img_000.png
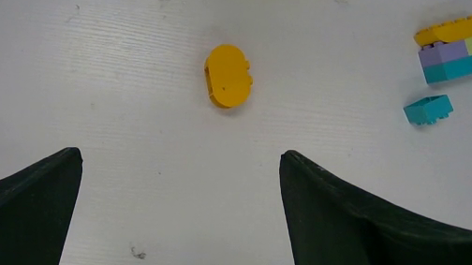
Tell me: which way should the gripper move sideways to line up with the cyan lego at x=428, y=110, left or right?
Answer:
Right.
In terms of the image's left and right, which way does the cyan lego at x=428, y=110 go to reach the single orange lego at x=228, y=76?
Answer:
Left.
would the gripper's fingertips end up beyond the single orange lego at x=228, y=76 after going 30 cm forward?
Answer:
Yes.
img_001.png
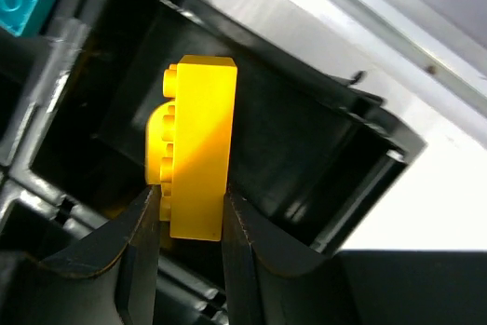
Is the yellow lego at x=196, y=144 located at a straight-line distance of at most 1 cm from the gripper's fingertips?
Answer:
No.
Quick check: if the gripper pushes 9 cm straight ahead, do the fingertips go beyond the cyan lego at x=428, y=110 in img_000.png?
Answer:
No.
